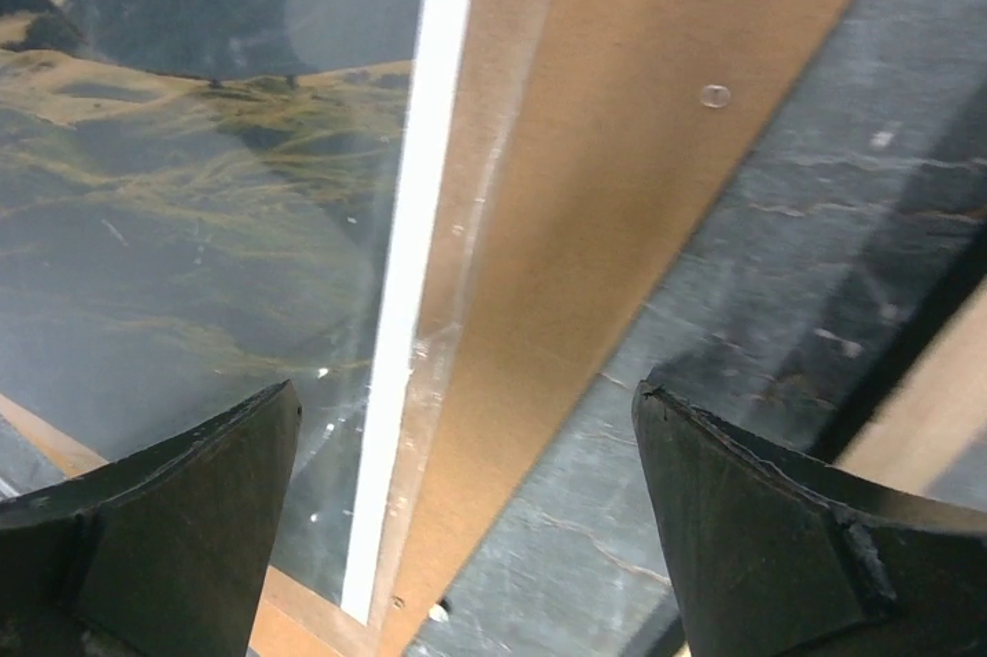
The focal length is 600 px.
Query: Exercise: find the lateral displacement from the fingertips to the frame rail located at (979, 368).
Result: Maybe 10 cm right.
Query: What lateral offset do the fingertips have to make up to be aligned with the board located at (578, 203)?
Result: Roughly 3 cm right.
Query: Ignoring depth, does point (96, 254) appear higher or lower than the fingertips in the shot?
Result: In the shot, point (96, 254) appears higher than the fingertips.
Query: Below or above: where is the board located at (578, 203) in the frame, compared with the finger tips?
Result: In the frame, the board located at (578, 203) is above the finger tips.
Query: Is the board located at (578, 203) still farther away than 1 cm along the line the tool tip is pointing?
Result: Yep
